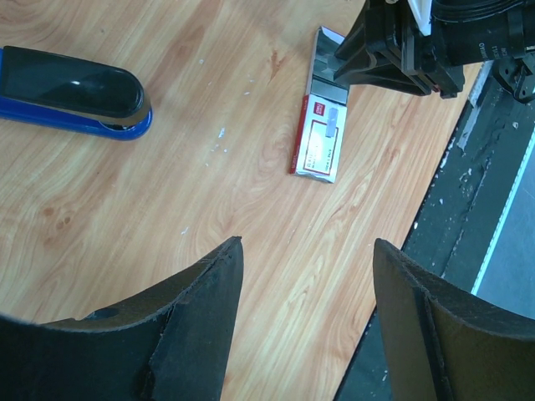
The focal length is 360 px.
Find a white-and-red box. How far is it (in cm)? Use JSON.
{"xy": [323, 120], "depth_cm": 30.6}
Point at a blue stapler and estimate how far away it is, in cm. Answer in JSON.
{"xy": [27, 85], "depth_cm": 17.6}
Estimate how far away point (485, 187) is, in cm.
42.2
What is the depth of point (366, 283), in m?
0.35
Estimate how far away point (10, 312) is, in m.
0.22
